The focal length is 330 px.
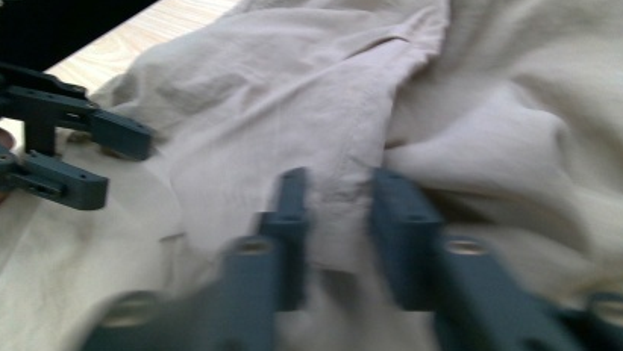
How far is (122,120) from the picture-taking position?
22.2 cm

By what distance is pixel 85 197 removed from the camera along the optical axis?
178 millimetres

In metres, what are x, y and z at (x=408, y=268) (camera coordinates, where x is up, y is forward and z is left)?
(-0.022, 0.078, -0.023)

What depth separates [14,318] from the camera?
179 millimetres

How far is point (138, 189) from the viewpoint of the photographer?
0.218 m

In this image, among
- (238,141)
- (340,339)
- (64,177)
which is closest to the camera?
(340,339)

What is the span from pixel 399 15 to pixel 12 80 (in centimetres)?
27.0

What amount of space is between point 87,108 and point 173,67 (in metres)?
0.064

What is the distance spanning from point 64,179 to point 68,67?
0.978 feet

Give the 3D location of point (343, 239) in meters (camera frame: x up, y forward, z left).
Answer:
(-0.024, 0.122, -0.012)

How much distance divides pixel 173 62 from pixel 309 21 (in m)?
0.113

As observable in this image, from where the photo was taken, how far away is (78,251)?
0.646 ft

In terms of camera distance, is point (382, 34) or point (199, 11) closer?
point (382, 34)

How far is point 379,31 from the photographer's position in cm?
24.3

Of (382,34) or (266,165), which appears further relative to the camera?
(382,34)

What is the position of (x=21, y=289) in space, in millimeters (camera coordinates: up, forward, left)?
(-67, 190, 168)

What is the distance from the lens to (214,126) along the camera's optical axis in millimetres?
229

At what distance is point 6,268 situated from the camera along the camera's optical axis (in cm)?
20.4

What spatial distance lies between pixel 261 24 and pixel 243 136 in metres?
0.108

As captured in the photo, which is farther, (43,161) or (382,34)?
(382,34)

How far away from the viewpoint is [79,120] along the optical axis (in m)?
0.219

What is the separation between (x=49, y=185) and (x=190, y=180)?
0.233 ft

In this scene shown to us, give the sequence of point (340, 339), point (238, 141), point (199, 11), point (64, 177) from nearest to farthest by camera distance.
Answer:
point (340, 339), point (64, 177), point (238, 141), point (199, 11)
